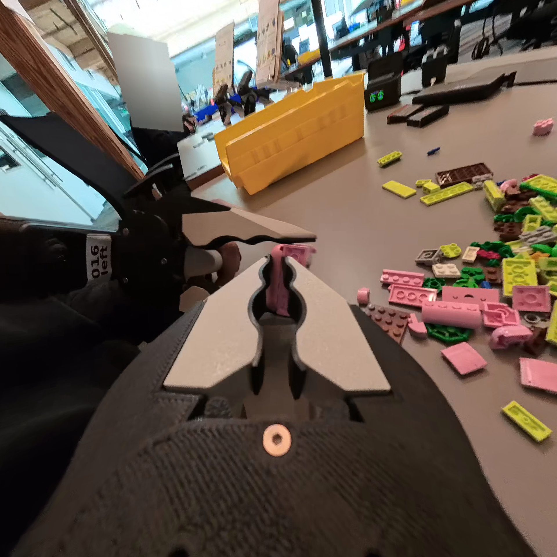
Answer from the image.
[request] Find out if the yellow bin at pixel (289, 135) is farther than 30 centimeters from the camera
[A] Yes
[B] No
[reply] [A] Yes
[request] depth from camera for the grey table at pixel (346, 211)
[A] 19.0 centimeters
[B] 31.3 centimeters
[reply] [B] 31.3 centimeters
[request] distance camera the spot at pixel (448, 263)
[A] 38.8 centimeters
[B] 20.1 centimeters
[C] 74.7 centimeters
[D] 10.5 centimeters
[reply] [B] 20.1 centimeters
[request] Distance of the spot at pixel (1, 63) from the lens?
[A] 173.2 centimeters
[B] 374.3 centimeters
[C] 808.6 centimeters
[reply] [B] 374.3 centimeters
